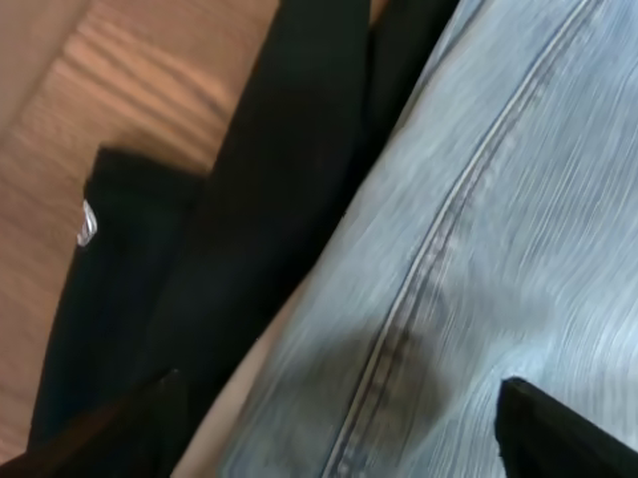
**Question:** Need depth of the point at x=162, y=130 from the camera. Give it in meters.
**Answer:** It's roughly 0.208 m from the lens.

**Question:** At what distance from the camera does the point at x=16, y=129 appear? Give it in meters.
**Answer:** About 0.213 m from the camera.

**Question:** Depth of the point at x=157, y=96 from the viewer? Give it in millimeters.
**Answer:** 208 mm.

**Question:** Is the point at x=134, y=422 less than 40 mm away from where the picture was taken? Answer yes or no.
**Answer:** no

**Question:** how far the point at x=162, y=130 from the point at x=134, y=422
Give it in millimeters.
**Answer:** 162 mm or so.

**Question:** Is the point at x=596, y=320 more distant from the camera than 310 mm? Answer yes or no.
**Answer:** no

